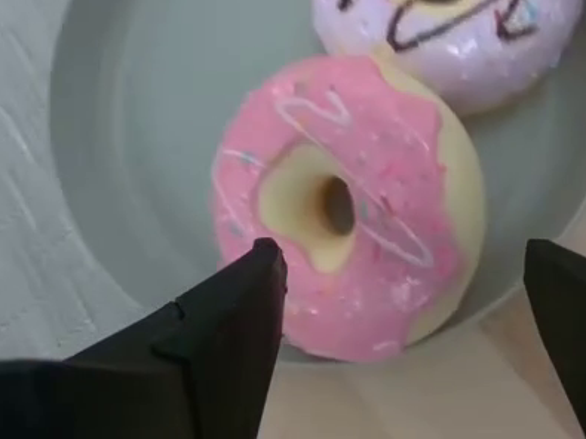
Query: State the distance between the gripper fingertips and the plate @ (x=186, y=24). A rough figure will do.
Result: about 0.14 metres
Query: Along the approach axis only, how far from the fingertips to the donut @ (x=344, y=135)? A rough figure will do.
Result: about 0.02 metres
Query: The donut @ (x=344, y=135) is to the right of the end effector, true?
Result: no
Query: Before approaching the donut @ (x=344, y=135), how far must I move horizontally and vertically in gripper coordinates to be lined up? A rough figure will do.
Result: 0.01 metres left, then 0.02 metres up
